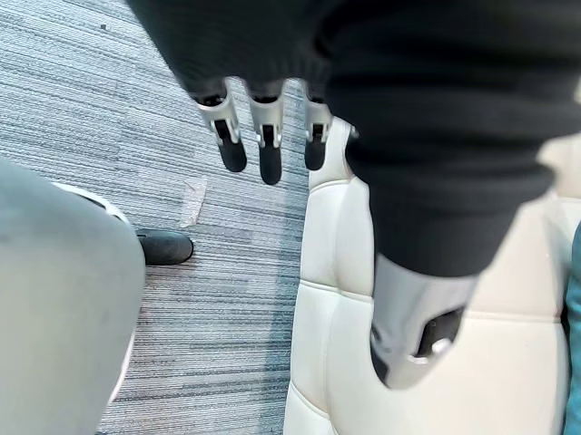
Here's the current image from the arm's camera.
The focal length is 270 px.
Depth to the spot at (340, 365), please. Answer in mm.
380 millimeters

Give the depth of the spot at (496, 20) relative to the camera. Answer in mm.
41 millimeters

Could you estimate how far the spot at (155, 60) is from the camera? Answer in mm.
551 millimeters

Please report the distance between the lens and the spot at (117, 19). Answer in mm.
531 millimeters

